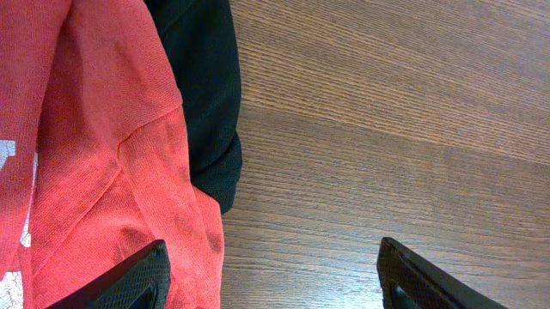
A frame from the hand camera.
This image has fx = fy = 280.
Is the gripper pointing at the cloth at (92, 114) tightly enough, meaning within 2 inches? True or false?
False.

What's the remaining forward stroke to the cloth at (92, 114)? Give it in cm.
4.8

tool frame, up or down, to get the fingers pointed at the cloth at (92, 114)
up

